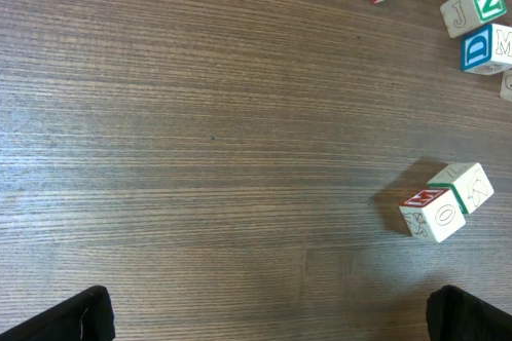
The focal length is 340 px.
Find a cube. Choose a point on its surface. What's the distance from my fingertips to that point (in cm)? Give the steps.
Where the fingertips would meet: at (273, 303), depth ≈ 9.5 cm
Cube: at (432, 214), depth ≈ 24.3 cm
Ahead = object depth - fingertip depth = 24.3 - 9.5 = 14.8 cm
Right of the fingertips ≈ 11.4 cm
Down from the fingertips ≈ -1.3 cm
Straight-line distance = √(ahead² + right² + down²) = √(14.8² + 11.4² + (-1.3)²) = 18.7 cm
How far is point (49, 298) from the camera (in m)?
0.20
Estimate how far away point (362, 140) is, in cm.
26.1
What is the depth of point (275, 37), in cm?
24.2
